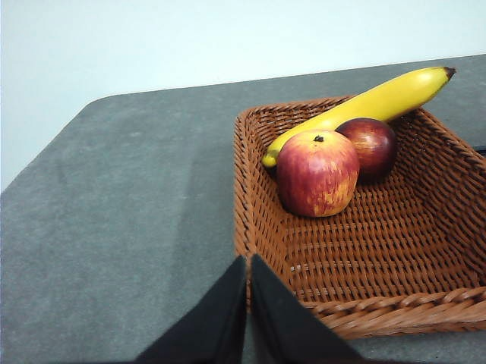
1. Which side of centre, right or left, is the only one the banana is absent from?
left
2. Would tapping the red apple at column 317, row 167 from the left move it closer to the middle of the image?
no
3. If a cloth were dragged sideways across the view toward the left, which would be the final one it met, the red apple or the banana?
the red apple
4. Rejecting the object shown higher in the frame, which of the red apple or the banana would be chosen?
the red apple
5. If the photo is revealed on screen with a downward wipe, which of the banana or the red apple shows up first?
the banana
